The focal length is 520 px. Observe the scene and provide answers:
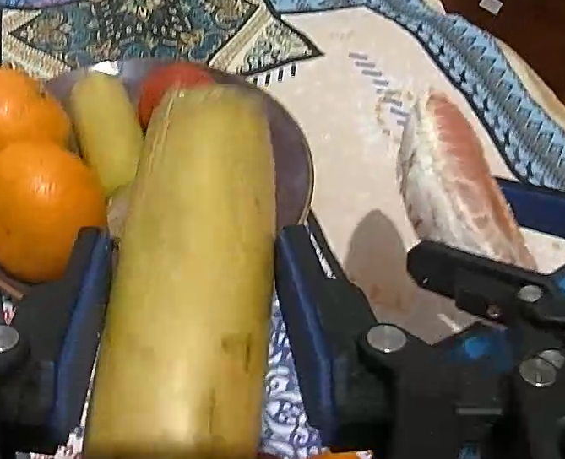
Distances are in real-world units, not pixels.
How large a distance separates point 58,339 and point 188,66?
227 millimetres

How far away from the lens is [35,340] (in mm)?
79

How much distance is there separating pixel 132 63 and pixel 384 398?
11.37 inches

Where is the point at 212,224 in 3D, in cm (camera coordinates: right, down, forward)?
(-1.5, -0.1, 10.9)

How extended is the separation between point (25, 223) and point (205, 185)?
0.399ft

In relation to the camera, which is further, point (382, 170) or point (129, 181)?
point (382, 170)

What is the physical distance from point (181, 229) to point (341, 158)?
0.223 meters

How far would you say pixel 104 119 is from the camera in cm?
26.1

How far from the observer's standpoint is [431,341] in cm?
26.3

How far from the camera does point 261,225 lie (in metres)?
0.116

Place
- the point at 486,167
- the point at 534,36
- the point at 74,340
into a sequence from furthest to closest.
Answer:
1. the point at 534,36
2. the point at 486,167
3. the point at 74,340

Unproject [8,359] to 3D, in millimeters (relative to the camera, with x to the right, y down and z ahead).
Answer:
(-41, 22, 72)

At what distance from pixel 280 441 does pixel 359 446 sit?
153mm

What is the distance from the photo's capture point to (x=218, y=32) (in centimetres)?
38.4

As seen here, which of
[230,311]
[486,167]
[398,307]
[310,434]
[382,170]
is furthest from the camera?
[382,170]

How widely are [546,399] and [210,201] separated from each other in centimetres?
7.8

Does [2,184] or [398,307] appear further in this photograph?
[398,307]

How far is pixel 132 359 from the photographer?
0.311 ft

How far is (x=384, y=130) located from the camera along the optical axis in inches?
13.39

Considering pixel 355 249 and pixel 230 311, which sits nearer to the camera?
pixel 230 311

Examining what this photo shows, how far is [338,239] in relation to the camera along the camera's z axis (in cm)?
28.5

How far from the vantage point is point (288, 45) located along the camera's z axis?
0.377 meters

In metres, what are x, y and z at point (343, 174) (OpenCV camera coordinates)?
(0.037, -0.033, 0.313)
